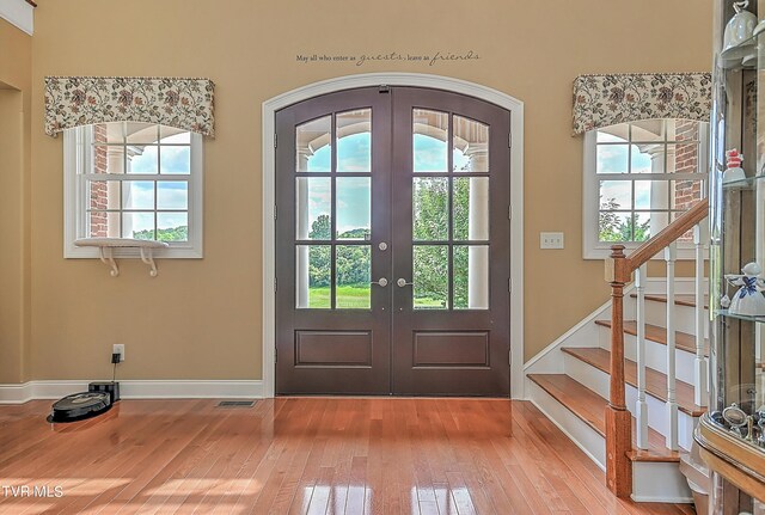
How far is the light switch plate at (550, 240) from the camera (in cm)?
349.4
